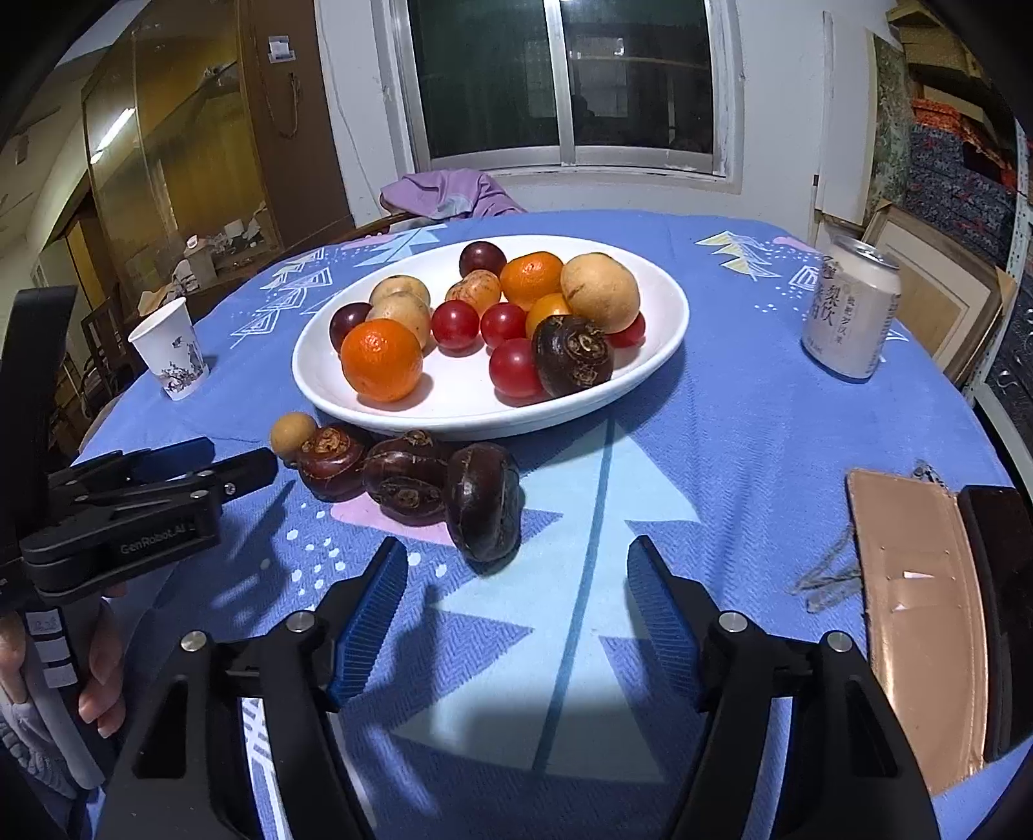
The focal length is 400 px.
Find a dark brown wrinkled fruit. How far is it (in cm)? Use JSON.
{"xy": [572, 348], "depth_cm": 17.2}
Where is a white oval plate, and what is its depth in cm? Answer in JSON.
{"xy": [457, 404], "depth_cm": 20.8}
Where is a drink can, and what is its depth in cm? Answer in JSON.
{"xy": [848, 310], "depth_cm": 17.8}
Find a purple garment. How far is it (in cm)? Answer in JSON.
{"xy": [446, 194], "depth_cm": 92.5}
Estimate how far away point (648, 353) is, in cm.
21.3
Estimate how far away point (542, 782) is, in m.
0.089
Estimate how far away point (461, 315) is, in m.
0.230
